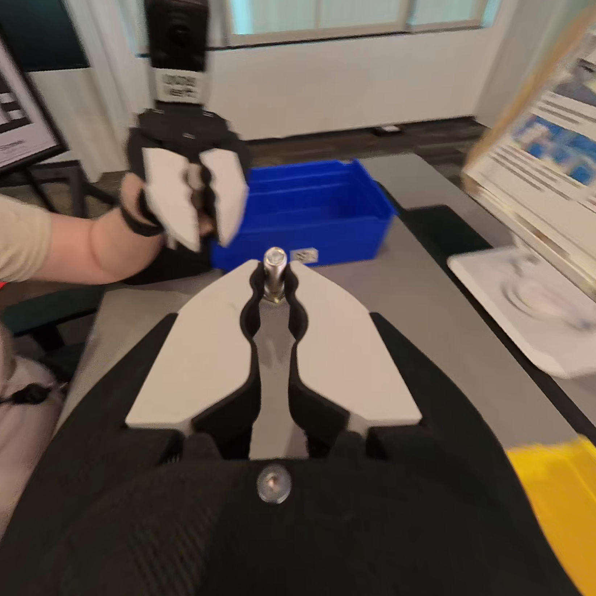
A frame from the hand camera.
Pixel (x=405, y=41) has a depth from the camera of 2.4 m.
Of the two, pixel (x=98, y=128) and pixel (x=372, y=271), the farther is pixel (x=98, y=128).
Looking through the camera, pixel (x=303, y=207) is about 0.6 m away.
Looking at pixel (x=453, y=81) and pixel (x=463, y=342), what sits nearer the lens is pixel (x=463, y=342).
The estimated depth of pixel (x=258, y=101) from the camera is 2.5 m.
Taking depth into account, pixel (x=453, y=81) and pixel (x=463, y=342) are 3.4 m apart.
